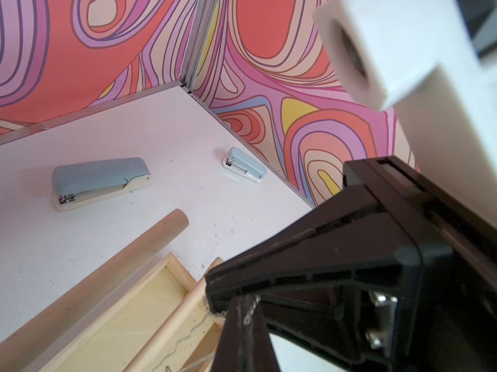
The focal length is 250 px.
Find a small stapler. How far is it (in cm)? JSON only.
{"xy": [85, 183], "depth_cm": 38.0}
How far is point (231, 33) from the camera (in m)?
0.64
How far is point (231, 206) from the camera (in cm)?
54.2
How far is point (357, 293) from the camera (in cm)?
9.5
